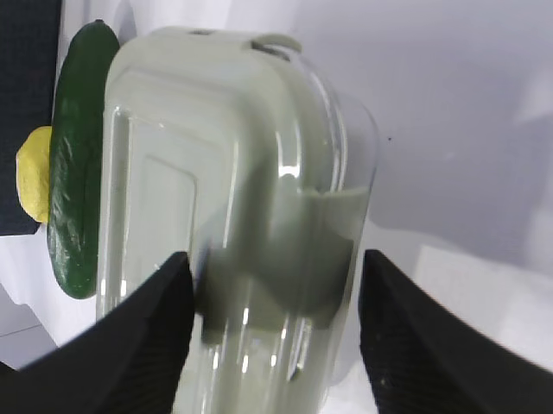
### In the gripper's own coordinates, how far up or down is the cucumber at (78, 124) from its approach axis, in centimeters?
Up by 0.7 centimetres

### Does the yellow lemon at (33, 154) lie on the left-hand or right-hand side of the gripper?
Left

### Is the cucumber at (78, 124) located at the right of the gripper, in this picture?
Nope

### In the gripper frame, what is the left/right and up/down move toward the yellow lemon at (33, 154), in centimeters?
Left by 15.5 centimetres, down by 2.1 centimetres

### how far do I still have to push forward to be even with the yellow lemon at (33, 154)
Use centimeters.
17.1 centimetres

